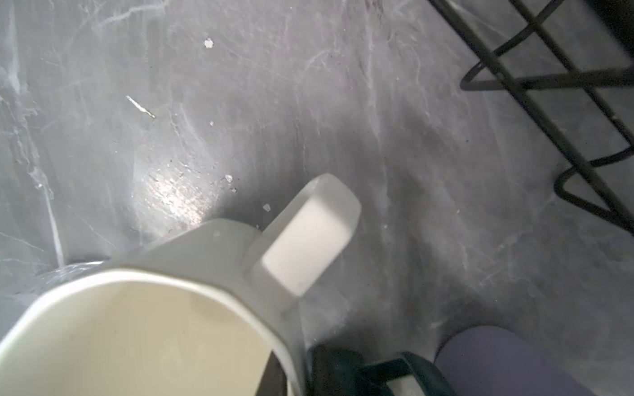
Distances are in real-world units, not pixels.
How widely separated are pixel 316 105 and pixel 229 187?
0.066m

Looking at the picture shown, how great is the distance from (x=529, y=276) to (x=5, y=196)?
314 mm

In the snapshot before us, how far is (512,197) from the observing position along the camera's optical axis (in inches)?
7.06

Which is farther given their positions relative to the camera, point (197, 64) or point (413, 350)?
point (413, 350)

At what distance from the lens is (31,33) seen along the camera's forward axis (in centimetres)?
15.1

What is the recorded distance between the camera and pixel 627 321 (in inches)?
7.76

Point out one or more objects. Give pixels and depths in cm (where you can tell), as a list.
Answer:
- white mug [126, 371]
- lilac tumbler [537, 394]: 14.2 cm

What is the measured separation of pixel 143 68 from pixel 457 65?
169mm

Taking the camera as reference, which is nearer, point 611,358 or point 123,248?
point 123,248

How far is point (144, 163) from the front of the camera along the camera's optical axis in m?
0.166

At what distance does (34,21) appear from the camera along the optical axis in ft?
0.491

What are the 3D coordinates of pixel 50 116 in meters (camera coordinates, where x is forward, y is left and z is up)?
(0.159, 0.153, 0.044)

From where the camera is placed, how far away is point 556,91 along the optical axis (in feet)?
0.553

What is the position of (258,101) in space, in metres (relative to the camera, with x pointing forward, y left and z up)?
(0.163, 0.032, 0.050)

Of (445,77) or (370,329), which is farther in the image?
(370,329)

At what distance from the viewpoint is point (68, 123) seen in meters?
0.160

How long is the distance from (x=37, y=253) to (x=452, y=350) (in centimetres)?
25.6

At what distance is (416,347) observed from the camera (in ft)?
0.639
